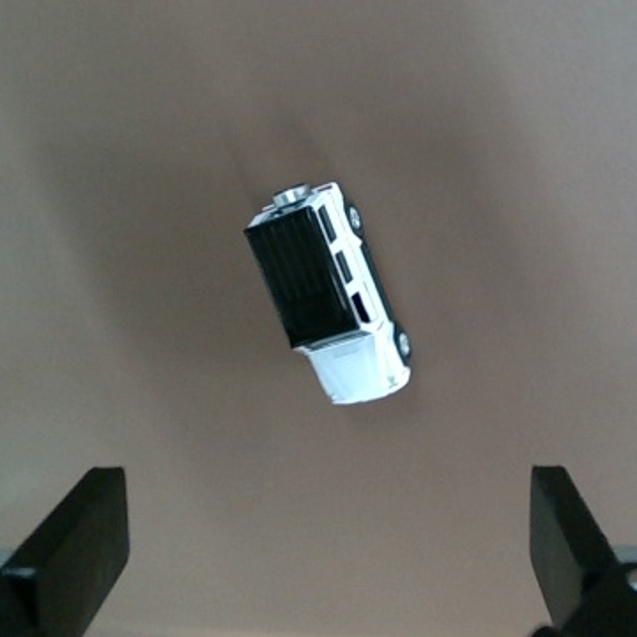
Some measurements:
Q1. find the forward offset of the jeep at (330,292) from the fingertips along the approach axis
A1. around 0.197m

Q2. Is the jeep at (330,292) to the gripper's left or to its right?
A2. left

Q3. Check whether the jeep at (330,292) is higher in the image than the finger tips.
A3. yes

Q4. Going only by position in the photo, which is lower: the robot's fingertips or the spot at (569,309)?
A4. the robot's fingertips

